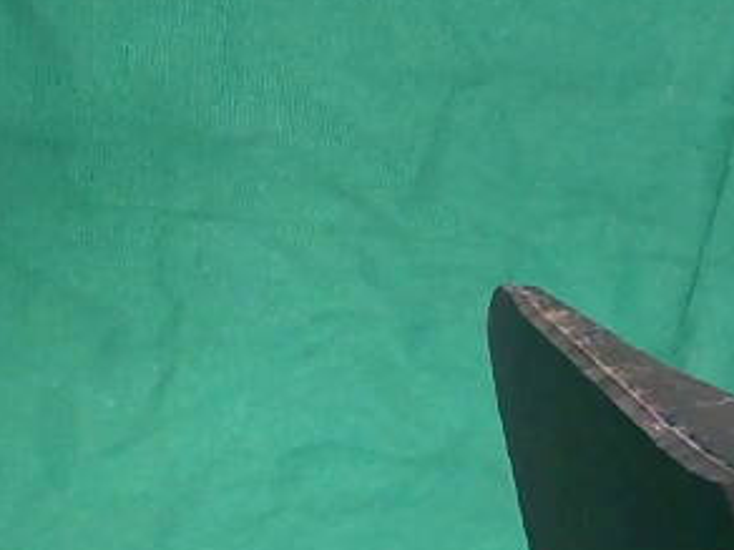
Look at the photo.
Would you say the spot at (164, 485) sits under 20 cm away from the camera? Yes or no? no
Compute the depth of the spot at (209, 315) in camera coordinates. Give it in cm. 30.5 cm
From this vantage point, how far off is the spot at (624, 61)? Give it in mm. 323 mm
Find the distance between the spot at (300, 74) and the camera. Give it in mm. 289 mm
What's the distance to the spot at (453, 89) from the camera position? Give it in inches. 12.1 in
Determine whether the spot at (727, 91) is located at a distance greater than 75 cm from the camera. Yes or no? no
